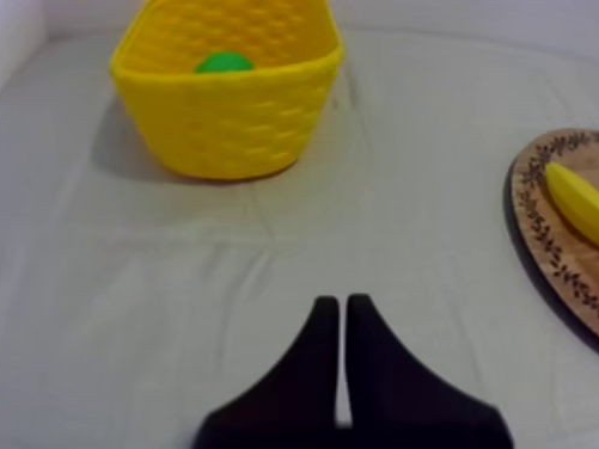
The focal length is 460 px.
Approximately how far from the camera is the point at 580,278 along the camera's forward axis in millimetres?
340

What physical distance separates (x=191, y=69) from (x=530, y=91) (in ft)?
1.458

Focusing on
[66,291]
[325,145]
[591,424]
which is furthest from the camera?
[325,145]

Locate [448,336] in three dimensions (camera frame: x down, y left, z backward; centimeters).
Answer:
(8.1, -10.7, -31.5)

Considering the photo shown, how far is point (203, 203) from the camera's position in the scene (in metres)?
0.402

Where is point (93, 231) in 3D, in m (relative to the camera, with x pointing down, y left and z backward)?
(0.005, 0.180, -0.377)

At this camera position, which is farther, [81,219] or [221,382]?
[81,219]

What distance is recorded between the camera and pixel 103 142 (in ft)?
1.509

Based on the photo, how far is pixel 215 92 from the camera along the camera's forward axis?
327 mm

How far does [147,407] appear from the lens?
27.3cm

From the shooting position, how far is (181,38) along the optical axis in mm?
482

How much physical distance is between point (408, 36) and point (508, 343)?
1.630 feet

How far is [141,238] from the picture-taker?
0.373m

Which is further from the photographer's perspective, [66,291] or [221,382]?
[66,291]

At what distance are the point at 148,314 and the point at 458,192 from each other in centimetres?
29.4

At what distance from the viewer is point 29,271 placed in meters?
0.343

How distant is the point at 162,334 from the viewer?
0.312 m

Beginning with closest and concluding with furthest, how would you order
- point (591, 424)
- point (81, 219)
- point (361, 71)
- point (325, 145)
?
point (591, 424), point (81, 219), point (325, 145), point (361, 71)

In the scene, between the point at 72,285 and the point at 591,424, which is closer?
the point at 591,424

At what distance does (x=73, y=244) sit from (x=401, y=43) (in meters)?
0.510

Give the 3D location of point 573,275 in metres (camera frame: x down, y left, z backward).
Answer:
(0.043, -0.231, -0.342)

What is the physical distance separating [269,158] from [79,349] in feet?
0.731
